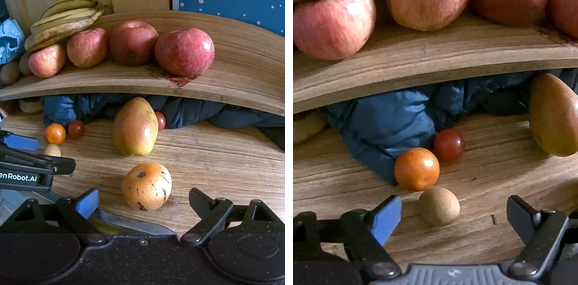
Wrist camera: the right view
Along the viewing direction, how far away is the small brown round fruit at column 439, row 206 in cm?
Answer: approximately 16 centimetres
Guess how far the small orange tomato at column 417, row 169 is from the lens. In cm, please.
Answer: approximately 17 centimetres
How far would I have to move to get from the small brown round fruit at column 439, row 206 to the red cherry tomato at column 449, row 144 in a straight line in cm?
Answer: approximately 5 centimetres
